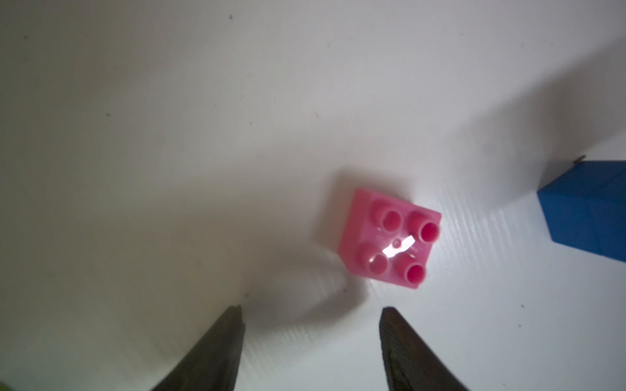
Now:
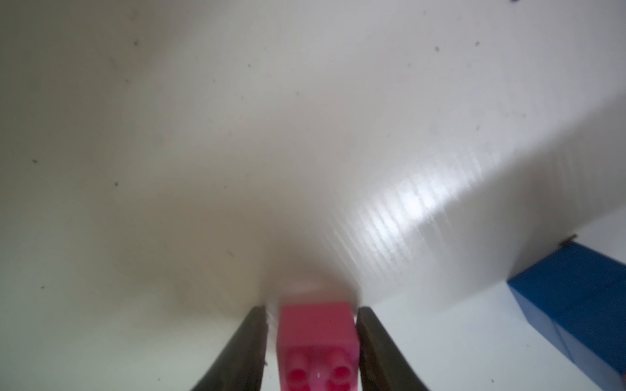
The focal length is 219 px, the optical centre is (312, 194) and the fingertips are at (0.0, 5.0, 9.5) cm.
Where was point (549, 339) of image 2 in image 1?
[573, 244]
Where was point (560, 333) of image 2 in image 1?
[592, 213]
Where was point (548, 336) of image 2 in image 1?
[574, 239]
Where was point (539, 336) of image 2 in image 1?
[563, 247]
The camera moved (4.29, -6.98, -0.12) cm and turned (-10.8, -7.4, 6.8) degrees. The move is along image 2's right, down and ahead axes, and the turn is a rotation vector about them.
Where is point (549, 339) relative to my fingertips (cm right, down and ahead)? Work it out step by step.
Match in image 1: (573, 244)
Lens distortion: small
Corrected for the turn = (573, 244) rotated by (10.8, 7.4, -6.8) degrees = (652, 169)
Shift in y = 169 - 339 = -170 px
Pixels from centre = 169 - 194 = -25 px
Depth = (focal length · move down - pixels from centre · move ahead) / shift = (219 · (-6.98) - (-25) · (-0.12)) / (-170) = (-1528.62 - 3) / (-170) = -1531.62 / (-170) = 9.0 cm
Right of the camera ≈ 9.8 cm
Down from the camera ≈ 5.6 cm
From the fingertips = (right, down, depth) - fingertips = (9.8, 5.6, 9.0) - (0.0, 5.0, 9.5) = (9.8, 0.6, -0.5) cm
Between the fingers? no
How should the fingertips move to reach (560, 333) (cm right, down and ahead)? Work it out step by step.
Match in image 1: (592, 213)
Lens distortion: small
Corrected for the turn = (592, 213) rotated by (10.8, 7.4, -6.8) degrees = (686, 128)
Shift in y = 128 - 333 = -205 px
Pixels from centre = 128 - 194 = -66 px
Depth = (focal length · move down - pixels from centre · move ahead) / shift = (219 · (-6.98) - (-66) · (-0.12)) / (-205) = (-1528.62 - 7.92) / (-205) = -1536.54 / (-205) = 7.5 cm
Right of the camera ≈ 8.6 cm
Down from the camera ≈ 4.5 cm
From the fingertips = (right, down, depth) - fingertips = (8.6, 4.5, 7.5) - (0.0, 5.0, 9.5) = (8.6, -0.5, -2.0) cm
Between the fingers? no
